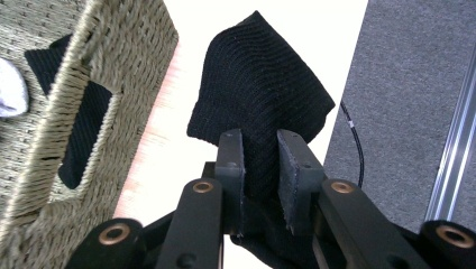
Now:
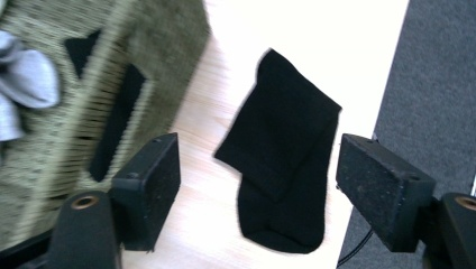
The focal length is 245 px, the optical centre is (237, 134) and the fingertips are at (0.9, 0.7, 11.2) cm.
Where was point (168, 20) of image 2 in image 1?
[132, 36]
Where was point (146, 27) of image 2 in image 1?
[107, 47]
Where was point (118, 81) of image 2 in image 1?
[78, 102]
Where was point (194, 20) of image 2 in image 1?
[161, 30]
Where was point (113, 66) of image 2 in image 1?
[72, 90]
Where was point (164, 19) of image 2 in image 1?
[127, 36]
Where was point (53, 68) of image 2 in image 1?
[19, 76]
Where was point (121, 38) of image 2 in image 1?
[79, 63]
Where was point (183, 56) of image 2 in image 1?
[150, 65]
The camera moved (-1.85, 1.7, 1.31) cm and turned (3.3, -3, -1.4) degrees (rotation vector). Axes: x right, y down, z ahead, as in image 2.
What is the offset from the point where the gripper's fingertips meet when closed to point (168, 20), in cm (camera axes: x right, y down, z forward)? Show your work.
In image 1: (132, 36)
Lens distortion: small
With the camera's turn undone = (132, 36) rotated by (-3.3, 3, 1.4) degrees = (151, 52)
Parallax in y = 52 − 20 = 32 px
Pixels from centre = 52 − 134 = -82 px
Depth = (focal length × move down − pixels from centre × move ahead) / parallax = (245 × 1.7 − (-82) × 1.31) / 32 = (416.5 − (-107.42)) / 32 = 523.92 / 32 = 16.4 cm
Right of the camera = (x − centre x) × depth / focal length = (168 − 237) × 16.4 / 245 = -4.6 cm
Down from the camera = (y − centre y) × depth / focal length = (20 − 134) × 16.4 / 245 = -7.6 cm
Offset = (right, down, depth) − fingertips = (-4.6, -7.6, 16.4) − (0.9, 0.7, 11.2) = (-5.5, -8.3, 5.2) cm
Would closing now pinch that exact spot? no
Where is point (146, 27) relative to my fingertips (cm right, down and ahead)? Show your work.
In image 1: (107, 47)
Lens distortion: small
With the camera's turn undone = (107, 47) rotated by (-3.3, 3, 1.4) degrees = (127, 62)
Parallax in y = 62 − 27 = 35 px
Pixels from centre = 62 − 134 = -72 px
Depth = (focal length × move down − pixels from centre × move ahead) / parallax = (245 × 1.7 − (-72) × 1.31) / 35 = (416.5 − (-94.32)) / 35 = 510.82 / 35 = 14.6 cm
Right of the camera = (x − centre x) × depth / focal length = (146 − 237) × 14.6 / 245 = -5.4 cm
Down from the camera = (y − centre y) × depth / focal length = (27 − 134) × 14.6 / 245 = -6.4 cm
Offset = (right, down, depth) − fingertips = (-5.4, -6.4, 14.6) − (0.9, 0.7, 11.2) = (-6.3, -7.1, 3.4) cm
Would closing now pinch that exact spot? no
